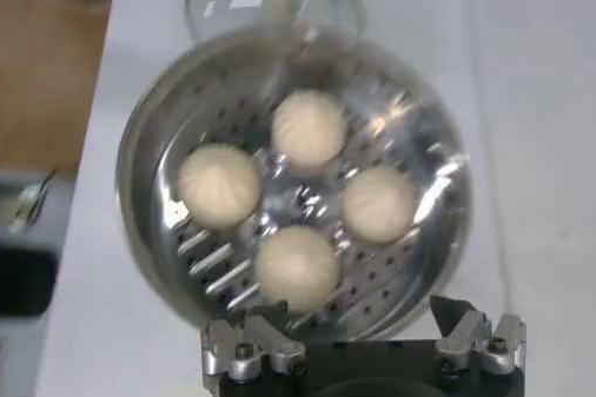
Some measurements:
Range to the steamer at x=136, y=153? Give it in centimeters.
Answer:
31.9 centimeters
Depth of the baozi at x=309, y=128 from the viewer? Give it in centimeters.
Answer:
36.7 centimeters
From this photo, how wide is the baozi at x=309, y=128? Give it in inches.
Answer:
2.8 inches
